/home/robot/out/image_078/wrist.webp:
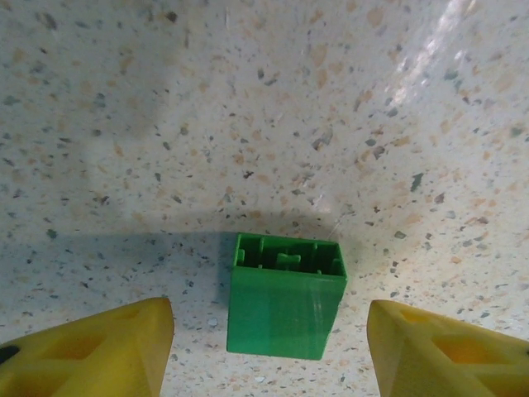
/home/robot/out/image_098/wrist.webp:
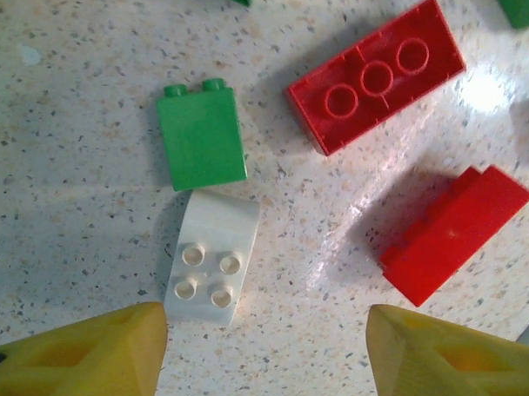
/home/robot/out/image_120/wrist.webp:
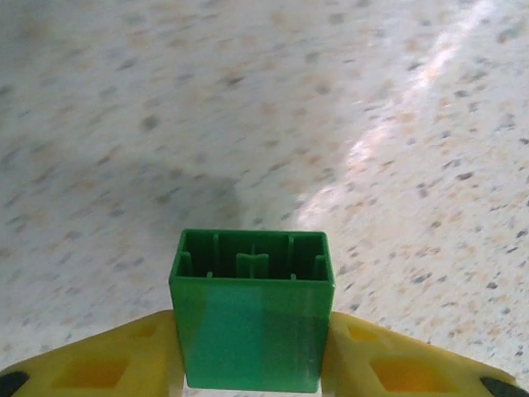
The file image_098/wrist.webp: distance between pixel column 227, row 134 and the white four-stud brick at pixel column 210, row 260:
54 mm
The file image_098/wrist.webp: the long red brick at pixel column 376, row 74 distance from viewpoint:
133 mm
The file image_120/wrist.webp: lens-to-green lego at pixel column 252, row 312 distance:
83 mm
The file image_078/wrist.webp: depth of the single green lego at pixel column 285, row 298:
90 mm
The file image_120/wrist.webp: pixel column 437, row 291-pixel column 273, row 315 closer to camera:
pixel column 273, row 315
